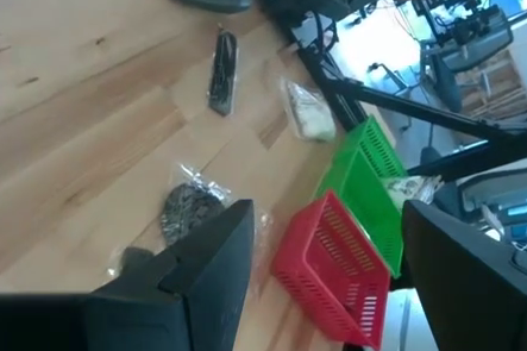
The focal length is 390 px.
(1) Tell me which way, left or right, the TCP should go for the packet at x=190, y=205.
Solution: left
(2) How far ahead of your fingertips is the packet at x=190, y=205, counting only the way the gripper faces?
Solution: around 214 mm
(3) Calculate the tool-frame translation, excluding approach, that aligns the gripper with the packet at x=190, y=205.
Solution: left by 110 mm, down by 111 mm
